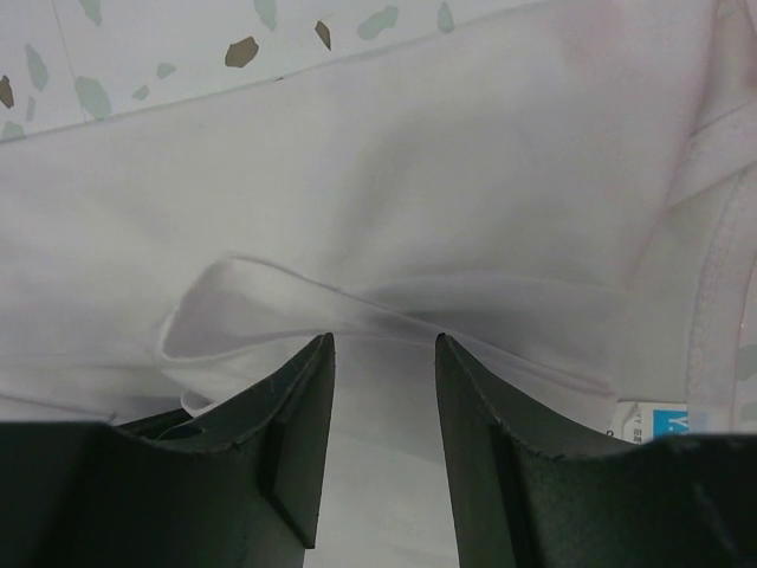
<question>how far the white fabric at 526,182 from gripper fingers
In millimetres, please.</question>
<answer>67 millimetres</answer>
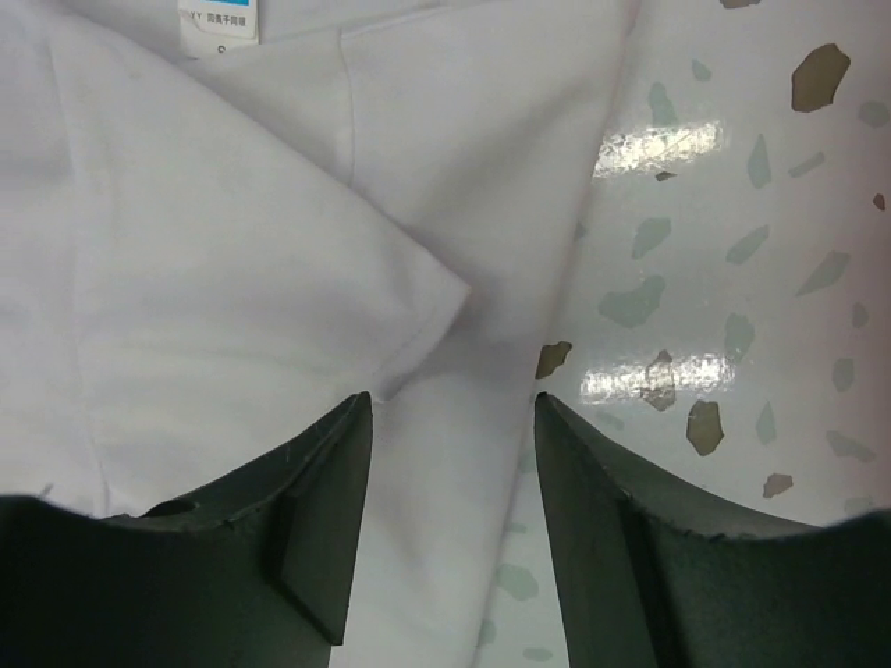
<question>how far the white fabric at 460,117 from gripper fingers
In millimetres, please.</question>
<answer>91 millimetres</answer>
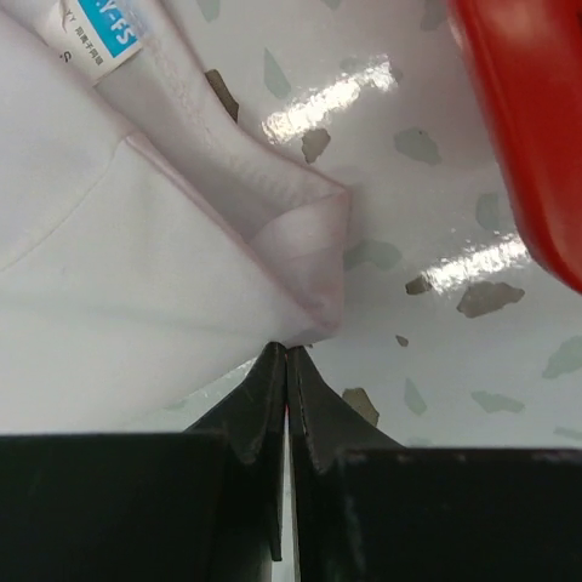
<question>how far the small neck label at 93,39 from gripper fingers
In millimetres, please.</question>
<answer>118 millimetres</answer>
